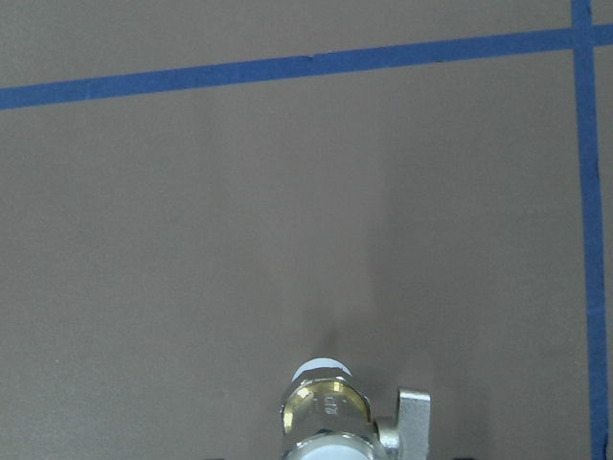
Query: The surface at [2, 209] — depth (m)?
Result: 0.226
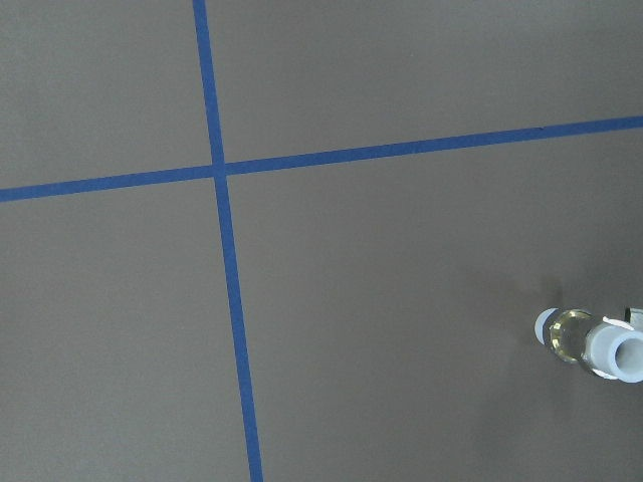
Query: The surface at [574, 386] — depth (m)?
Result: 0.392
